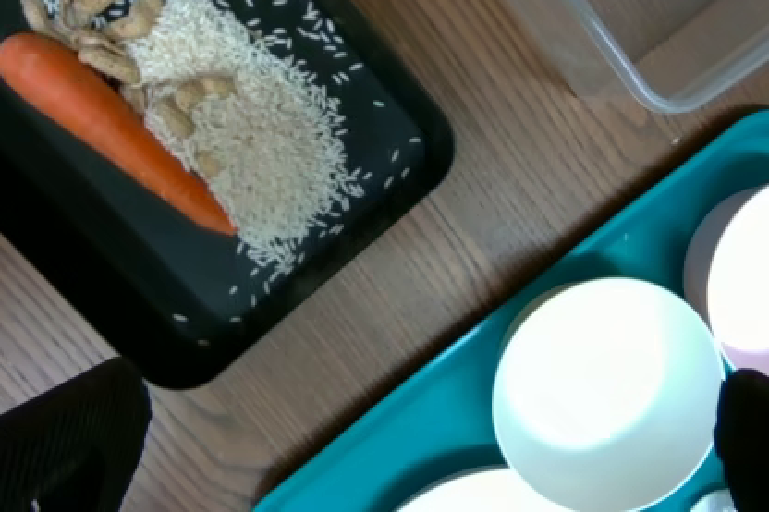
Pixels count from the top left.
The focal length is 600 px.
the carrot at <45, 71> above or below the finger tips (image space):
above
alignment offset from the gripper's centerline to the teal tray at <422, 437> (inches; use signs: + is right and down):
(-0.3, 7.9)
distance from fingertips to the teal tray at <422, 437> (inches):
10.2
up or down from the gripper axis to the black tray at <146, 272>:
down
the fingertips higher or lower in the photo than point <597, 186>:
lower
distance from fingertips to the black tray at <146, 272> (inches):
10.2
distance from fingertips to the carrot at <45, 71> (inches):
10.5
